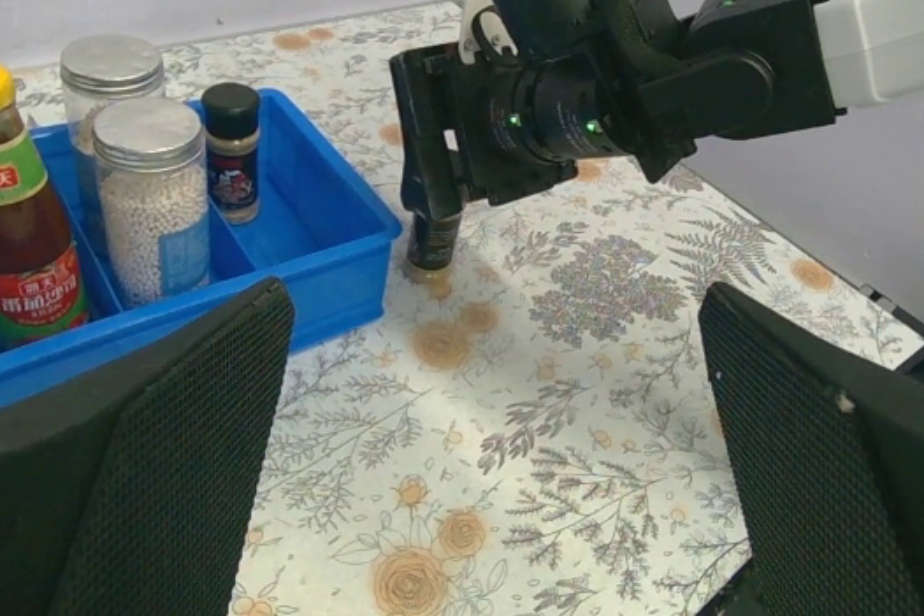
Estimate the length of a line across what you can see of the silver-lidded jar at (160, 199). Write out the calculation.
True size ≈ 5.6 cm
Opposite edges: (102, 206), (206, 195)
Size in the image = √((206 - 102)² + (206 - 195)²) = 105 px
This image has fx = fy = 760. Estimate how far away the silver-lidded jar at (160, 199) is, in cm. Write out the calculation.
Depth = focal length · true size / size in the image = 760 · 5.6 / 105 = 40.5 cm
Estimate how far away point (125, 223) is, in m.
0.431
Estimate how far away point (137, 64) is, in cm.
46.8
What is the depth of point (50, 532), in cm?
7.0
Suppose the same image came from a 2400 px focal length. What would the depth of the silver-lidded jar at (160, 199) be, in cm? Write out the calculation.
Depth = focal length · true size / size in the image = 2400 · 5.6 / 105 = 128.0 cm
